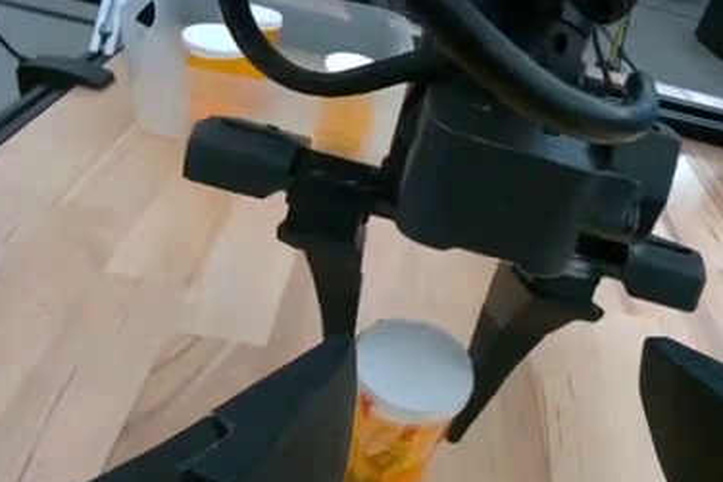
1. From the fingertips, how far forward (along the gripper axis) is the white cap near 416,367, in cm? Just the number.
10.9
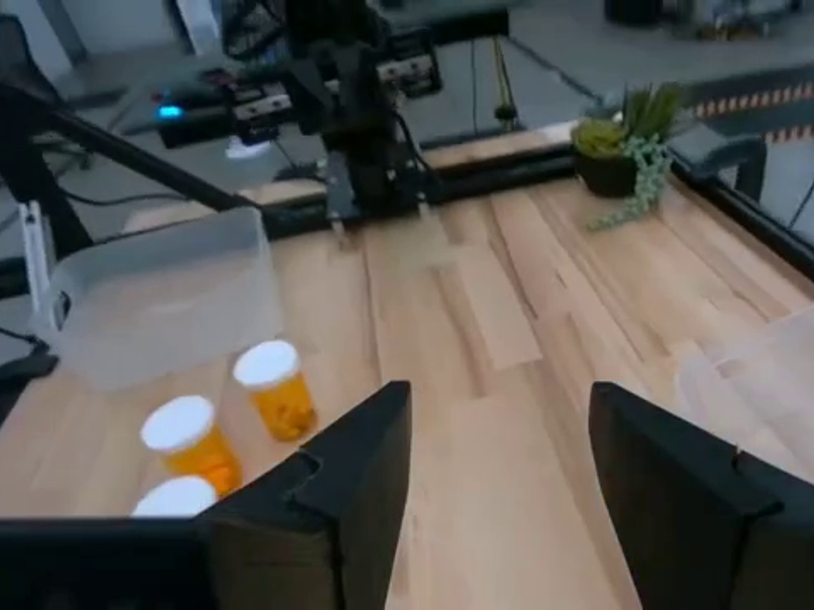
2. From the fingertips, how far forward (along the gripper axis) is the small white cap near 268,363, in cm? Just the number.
25.6
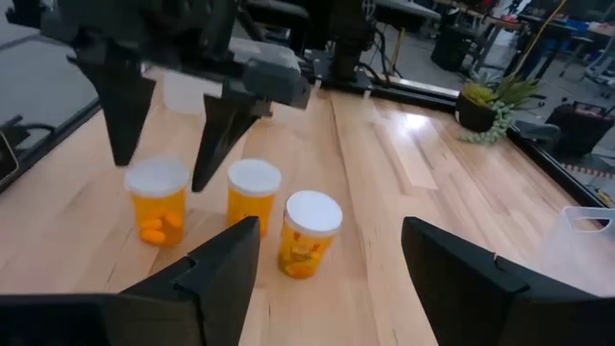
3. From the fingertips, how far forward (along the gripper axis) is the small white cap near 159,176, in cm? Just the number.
13.2
